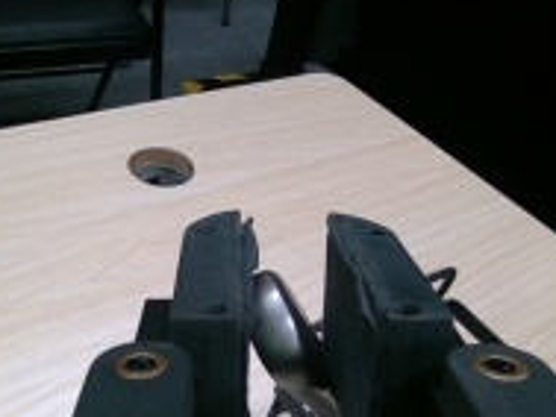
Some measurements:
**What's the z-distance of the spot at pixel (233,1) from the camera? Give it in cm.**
243.6 centimetres

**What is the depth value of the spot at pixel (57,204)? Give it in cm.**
41.7 centimetres

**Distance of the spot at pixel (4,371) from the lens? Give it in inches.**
12.2 inches

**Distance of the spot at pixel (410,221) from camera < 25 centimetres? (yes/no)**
no

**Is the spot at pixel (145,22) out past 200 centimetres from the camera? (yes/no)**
no

